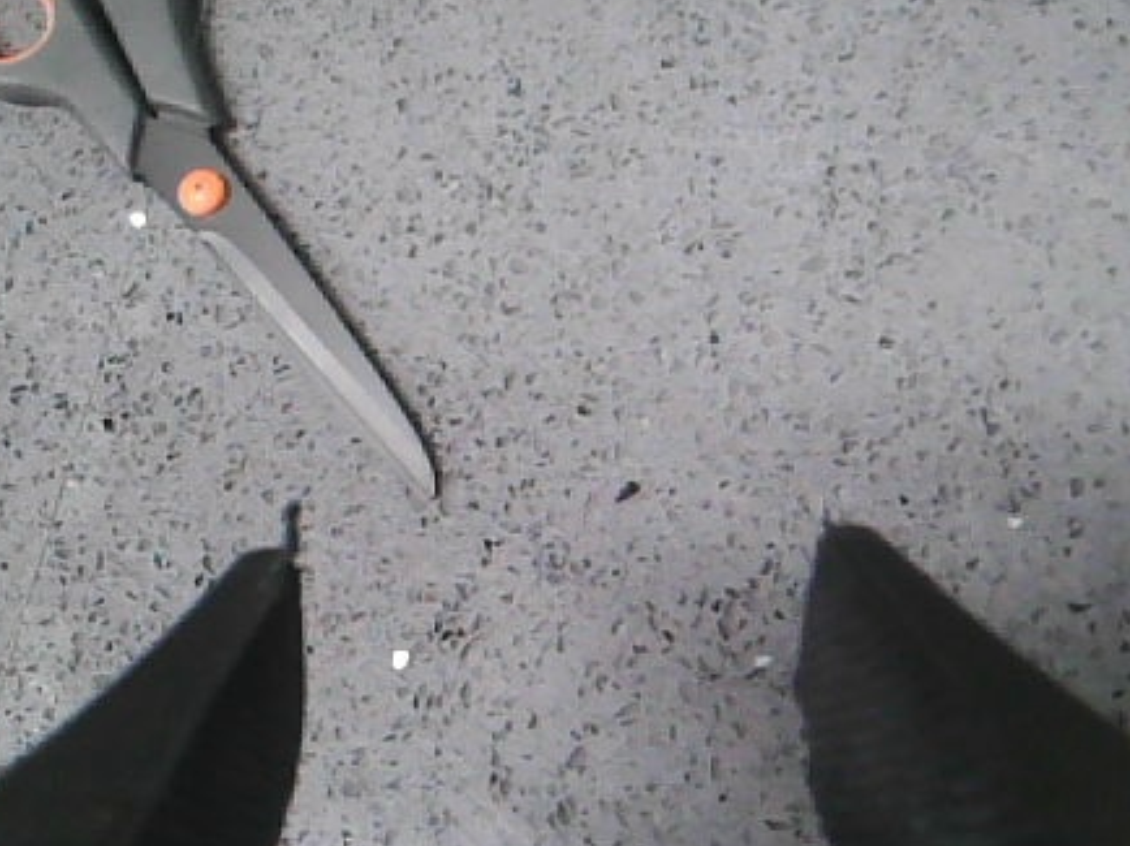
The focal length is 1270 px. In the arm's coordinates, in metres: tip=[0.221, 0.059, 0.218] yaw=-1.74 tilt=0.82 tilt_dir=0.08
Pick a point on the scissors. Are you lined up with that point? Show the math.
Scissors: at (118, 58)
Spot straight below the gripper: (729, 734)
Error right in the picture ≈ -0.119 m
Error up in the picture ≈ 0.145 m
Picture right, in the arm's axes = (cos(yaw), sin(yaw)) = (cos(-1.74), sin(-1.74)) = (-0.168, -0.986)
Picture up, in the arm's axes = (-sin(yaw), cos(yaw)) = (0.986, -0.168)
Move = error right * picture right + error up * picture up = -0.119 * (-0.168, -0.986) + 0.145 * (0.986, -0.168) = (0.163, 0.093) m
Target = tip + move = (0.221, 0.059) + (0.163, 0.093) = (0.384, 0.152) m
Distance to move = sqrt(0.163^2 + 0.093^2) = 0.188 m
Lined up (within 0.02 m)? 0.188 >= 0.02, so no
